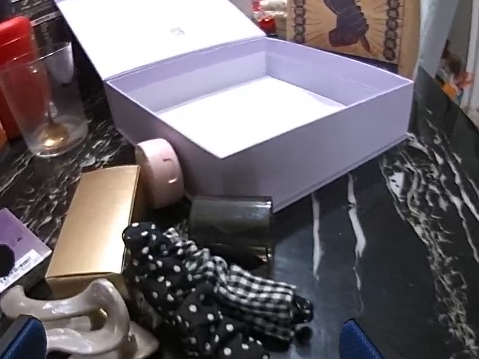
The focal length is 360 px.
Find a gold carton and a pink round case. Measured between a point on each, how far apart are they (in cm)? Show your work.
Gold carton: at (96, 229), depth ≈ 19.8 cm
Pink round case: at (160, 171), depth ≈ 23.3 cm
Offset across the image ≈ 5.0 cm
Depth offset = 23.3 − 19.8 = 3.5 cm
Distance = √(offset across the image² + depth offset²) = √(5.0² + 3.5²) = 6.1 cm
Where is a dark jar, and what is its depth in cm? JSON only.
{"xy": [229, 223], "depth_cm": 18.3}
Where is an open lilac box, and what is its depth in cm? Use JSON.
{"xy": [258, 107], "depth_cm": 37.2}
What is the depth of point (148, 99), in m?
0.39
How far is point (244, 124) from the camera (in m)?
0.34
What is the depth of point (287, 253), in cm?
21.5
